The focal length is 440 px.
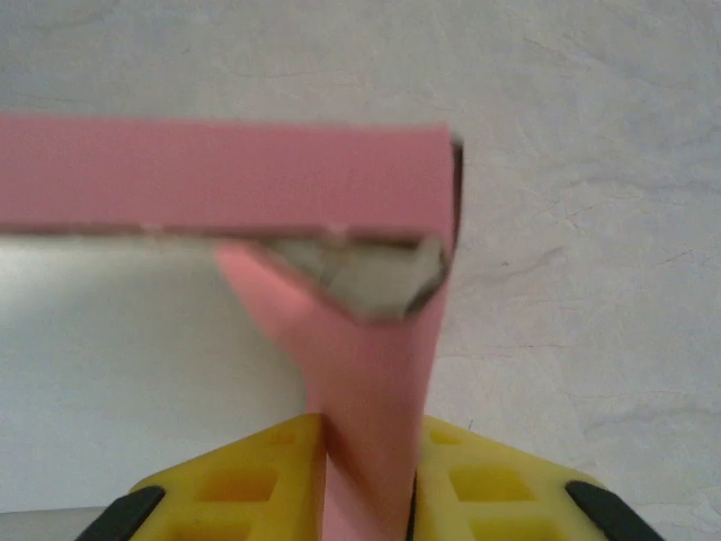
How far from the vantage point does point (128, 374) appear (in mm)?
278

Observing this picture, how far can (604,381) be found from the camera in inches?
12.24

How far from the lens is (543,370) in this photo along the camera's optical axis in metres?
0.31

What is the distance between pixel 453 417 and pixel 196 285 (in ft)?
0.63

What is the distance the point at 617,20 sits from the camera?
33.8 cm

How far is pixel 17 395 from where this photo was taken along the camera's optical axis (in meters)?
0.27

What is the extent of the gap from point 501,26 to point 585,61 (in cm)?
6.9

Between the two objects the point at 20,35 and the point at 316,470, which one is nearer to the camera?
the point at 316,470

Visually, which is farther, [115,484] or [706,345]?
[706,345]

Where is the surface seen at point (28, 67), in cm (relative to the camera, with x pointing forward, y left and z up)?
(28.8, 21.4, 13.5)

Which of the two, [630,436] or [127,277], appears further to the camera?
[630,436]

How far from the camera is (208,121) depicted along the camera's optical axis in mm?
297

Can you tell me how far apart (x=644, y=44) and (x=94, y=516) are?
509mm

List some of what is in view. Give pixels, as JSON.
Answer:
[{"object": "folded pink wall", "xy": [225, 175]}]

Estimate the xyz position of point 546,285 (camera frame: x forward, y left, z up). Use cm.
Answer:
(31.3, -13.6, -1.0)

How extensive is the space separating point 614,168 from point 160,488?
0.36 m

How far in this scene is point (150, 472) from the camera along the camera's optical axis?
0.28 metres

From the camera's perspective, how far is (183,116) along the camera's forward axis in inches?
11.64
